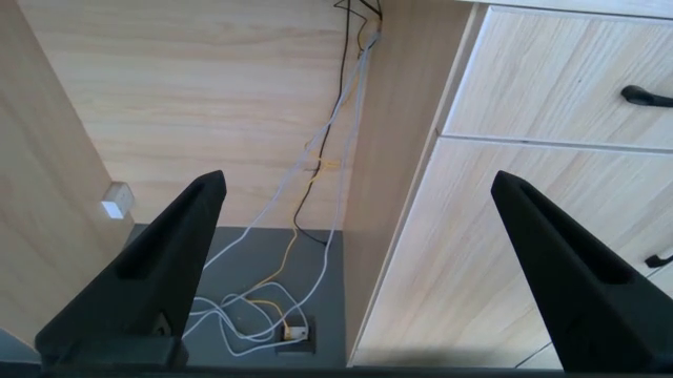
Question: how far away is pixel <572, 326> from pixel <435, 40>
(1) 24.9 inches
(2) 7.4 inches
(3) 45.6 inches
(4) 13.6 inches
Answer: 4

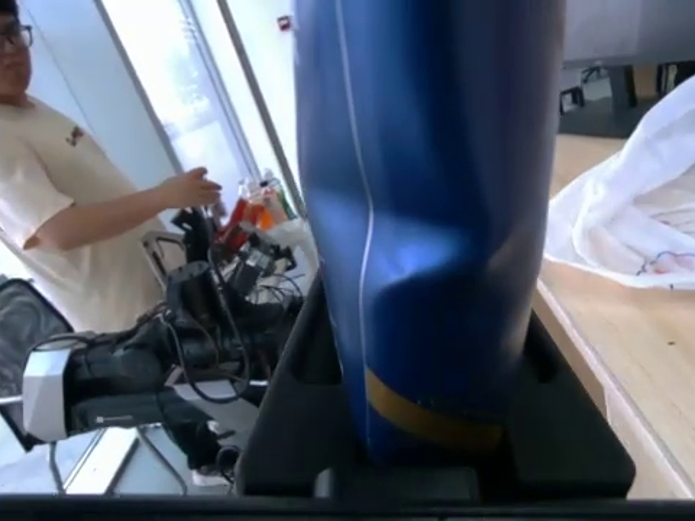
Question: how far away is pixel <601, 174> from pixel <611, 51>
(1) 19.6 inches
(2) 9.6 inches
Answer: 1

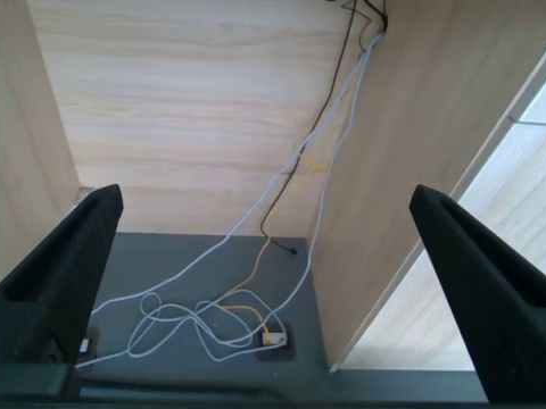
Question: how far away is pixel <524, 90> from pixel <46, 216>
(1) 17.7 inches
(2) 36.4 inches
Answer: 2

